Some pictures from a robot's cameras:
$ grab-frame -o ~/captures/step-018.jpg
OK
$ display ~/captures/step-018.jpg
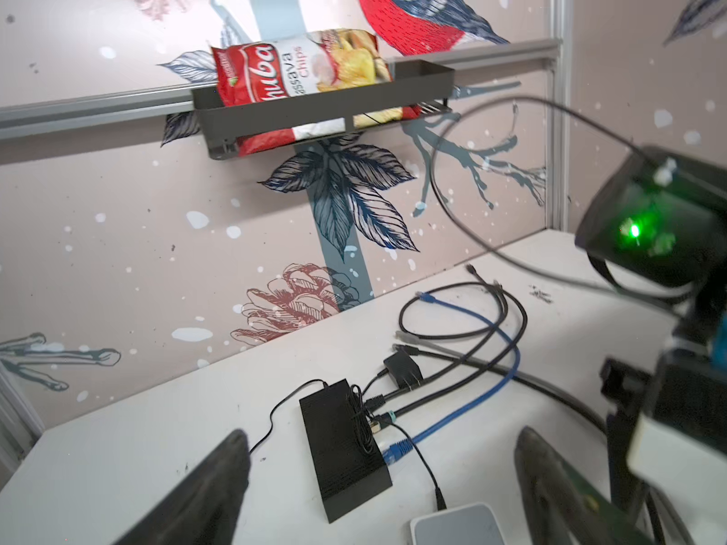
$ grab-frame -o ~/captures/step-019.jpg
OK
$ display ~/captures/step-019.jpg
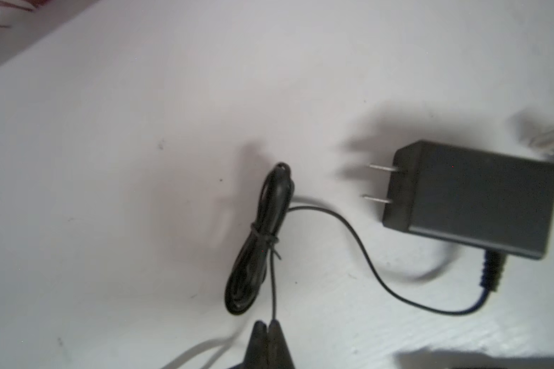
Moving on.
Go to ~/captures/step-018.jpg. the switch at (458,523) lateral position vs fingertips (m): right by 0.065
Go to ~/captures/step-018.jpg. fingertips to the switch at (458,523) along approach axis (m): 0.072
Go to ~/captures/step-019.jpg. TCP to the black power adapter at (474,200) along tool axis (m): 0.018
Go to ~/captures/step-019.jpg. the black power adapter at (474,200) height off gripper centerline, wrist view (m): up by 0.045
